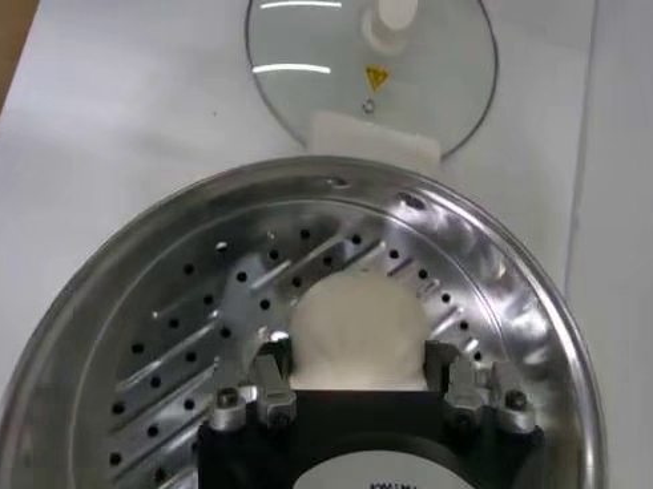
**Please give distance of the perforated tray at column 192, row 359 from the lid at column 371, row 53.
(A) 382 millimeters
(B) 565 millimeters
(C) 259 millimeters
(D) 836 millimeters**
(A)

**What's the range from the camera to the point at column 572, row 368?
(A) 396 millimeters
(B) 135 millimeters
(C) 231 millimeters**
(C)

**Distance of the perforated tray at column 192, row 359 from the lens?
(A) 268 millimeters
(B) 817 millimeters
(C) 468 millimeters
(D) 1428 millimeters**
(A)

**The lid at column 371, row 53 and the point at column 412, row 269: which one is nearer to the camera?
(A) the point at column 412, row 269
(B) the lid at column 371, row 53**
(A)

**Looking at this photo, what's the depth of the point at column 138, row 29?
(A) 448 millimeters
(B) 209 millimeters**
(A)

